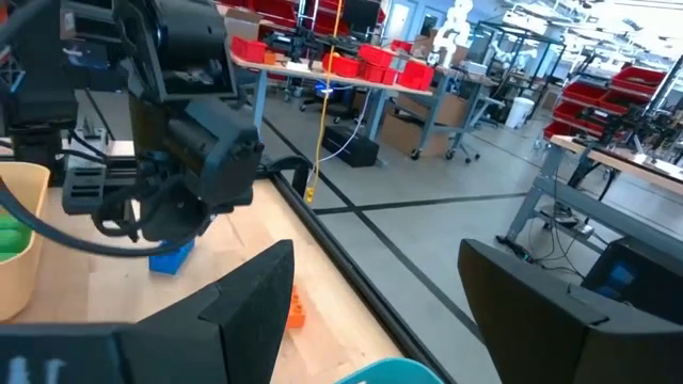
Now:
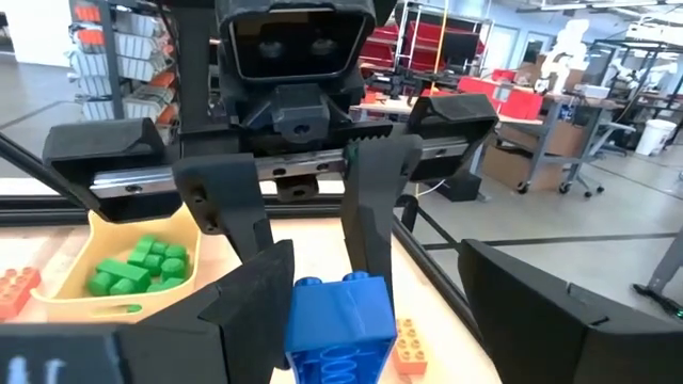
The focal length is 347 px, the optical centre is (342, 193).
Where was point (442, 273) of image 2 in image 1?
[329, 235]
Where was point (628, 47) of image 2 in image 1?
[503, 31]
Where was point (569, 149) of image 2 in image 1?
[454, 120]
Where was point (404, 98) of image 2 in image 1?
[306, 62]
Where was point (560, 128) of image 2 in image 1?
[447, 100]
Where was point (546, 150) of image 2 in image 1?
[435, 120]
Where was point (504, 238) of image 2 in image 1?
[399, 200]
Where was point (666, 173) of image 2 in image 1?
[525, 143]
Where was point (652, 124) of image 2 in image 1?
[518, 101]
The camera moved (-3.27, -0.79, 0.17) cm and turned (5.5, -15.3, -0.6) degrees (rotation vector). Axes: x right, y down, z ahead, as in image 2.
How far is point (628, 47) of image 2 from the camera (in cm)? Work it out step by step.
In image 1: (503, 31)
Lens distortion: small
Corrected for the turn = (503, 31) rotated by (-5.5, 15.3, 0.6) degrees = (626, 47)
Disparity in x = 626 - 628 = -2 px, too small to triangulate
Depth by eye ~ 418.4 cm
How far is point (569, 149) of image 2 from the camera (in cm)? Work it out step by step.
In image 1: (454, 120)
Lens distortion: small
Corrected for the turn = (454, 120) rotated by (-5.5, 15.3, 0.6) degrees = (567, 149)
Disparity in x = 567 - 569 = -2 px, too small to triangulate
Depth by eye ~ 326.1 cm
